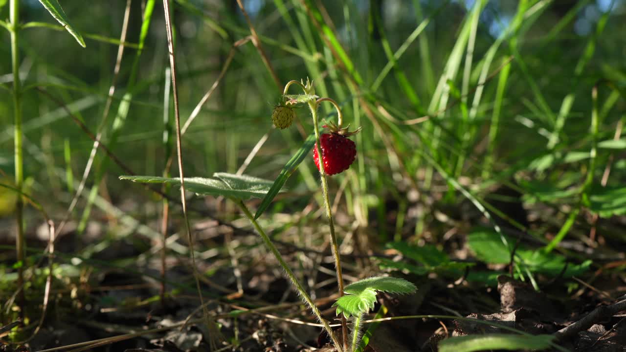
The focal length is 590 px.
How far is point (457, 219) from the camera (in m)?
0.302
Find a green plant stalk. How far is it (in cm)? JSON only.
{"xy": [587, 178], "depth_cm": 24.9}
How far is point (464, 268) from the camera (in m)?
0.236
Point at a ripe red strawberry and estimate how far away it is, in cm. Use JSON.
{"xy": [335, 153], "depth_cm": 19.2}
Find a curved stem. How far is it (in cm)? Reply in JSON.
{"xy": [329, 214], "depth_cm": 18.1}
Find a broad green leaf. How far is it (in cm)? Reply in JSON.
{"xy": [212, 186], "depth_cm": 18.2}
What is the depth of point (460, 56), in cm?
29.0
